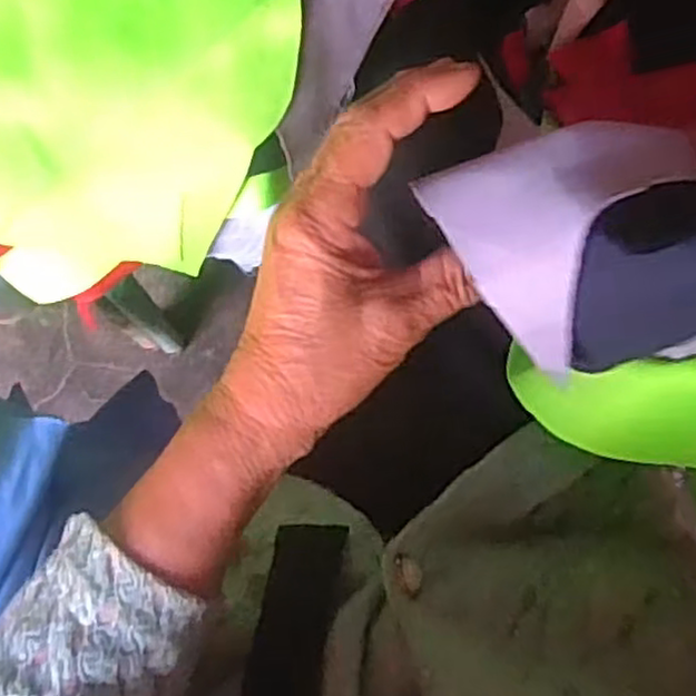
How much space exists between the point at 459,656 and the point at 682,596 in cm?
12.6

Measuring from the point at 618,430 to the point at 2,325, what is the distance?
24.35 inches

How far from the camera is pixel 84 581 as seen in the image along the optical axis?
0.290 metres

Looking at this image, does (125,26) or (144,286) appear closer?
(125,26)

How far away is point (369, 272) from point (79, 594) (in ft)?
0.523

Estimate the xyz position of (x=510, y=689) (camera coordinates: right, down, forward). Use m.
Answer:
(0.056, 0.123, 0.313)

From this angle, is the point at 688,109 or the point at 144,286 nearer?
the point at 144,286

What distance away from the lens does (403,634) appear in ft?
1.034

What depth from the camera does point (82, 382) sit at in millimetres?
768

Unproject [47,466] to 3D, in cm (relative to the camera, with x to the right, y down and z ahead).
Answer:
(-15.4, 6.0, 38.7)

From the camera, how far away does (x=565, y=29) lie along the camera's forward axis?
74.4 cm

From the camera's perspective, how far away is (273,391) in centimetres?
28.0

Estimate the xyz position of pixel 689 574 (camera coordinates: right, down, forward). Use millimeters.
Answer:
(151, 100, 396)

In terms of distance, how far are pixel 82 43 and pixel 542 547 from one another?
30.5 cm

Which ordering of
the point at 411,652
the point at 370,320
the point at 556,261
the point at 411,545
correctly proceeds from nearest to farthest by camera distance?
the point at 556,261 < the point at 370,320 < the point at 411,652 < the point at 411,545

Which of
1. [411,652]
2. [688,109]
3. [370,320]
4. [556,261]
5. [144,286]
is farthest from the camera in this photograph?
[688,109]

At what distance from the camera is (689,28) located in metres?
0.785

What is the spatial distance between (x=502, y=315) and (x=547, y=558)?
149 millimetres

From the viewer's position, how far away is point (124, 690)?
0.286 metres

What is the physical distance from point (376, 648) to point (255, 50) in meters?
0.259

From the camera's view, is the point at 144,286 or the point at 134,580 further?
the point at 144,286

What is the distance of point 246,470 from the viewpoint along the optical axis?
288 millimetres

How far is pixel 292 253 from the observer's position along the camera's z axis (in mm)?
276
